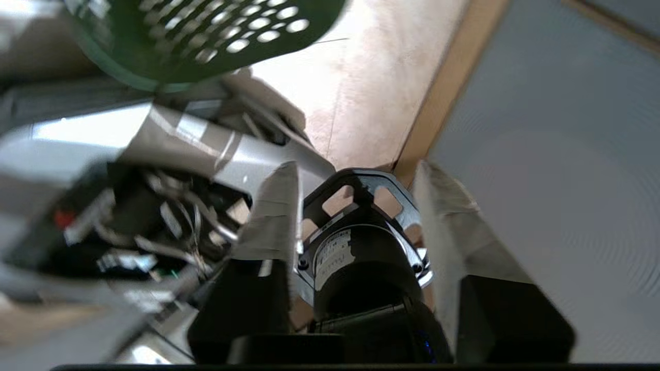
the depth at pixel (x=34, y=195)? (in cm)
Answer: That's 44.6 centimetres.
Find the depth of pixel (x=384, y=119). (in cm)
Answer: It's 107.9 centimetres away.
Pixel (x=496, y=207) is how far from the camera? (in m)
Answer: 1.023 metres, roughly.
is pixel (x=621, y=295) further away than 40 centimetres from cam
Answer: Yep.
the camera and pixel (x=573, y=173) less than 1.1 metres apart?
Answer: Yep.
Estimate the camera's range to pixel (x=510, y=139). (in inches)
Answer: Close to 36.1 inches.
